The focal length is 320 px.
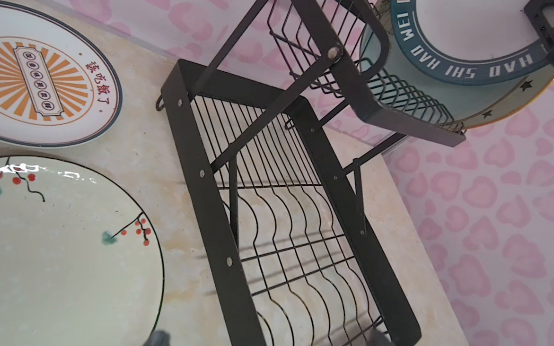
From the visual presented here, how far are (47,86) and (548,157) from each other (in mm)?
908

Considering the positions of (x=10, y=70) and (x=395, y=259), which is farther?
(x=395, y=259)

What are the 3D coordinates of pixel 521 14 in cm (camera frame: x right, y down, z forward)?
(23.9, -14.5, 31.9)

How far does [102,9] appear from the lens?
452 mm

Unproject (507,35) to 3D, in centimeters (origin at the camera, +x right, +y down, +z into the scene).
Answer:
(22.9, -12.9, 32.4)

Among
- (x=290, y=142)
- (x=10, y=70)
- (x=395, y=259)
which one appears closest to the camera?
(x=10, y=70)

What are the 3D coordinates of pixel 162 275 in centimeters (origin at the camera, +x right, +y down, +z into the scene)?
(-11.2, 9.2, 30.4)

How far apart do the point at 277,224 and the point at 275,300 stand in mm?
108

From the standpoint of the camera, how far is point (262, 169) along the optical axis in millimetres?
508

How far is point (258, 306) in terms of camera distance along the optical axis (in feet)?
1.253

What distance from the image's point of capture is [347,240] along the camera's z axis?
1.736 feet

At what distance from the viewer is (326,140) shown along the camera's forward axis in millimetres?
561

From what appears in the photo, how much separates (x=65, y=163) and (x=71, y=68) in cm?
13.7

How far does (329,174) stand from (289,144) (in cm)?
9.2

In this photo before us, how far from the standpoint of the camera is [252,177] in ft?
1.587

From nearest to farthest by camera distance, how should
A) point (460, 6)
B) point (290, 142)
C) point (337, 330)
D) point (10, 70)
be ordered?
point (10, 70), point (460, 6), point (337, 330), point (290, 142)

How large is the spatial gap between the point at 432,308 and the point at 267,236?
17.02 inches

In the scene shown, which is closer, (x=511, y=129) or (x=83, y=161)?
(x=83, y=161)

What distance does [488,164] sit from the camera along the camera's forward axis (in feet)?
2.552

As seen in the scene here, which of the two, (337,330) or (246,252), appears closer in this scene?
(246,252)

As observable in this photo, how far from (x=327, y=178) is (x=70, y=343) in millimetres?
415

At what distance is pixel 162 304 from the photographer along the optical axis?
310 mm

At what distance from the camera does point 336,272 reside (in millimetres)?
500
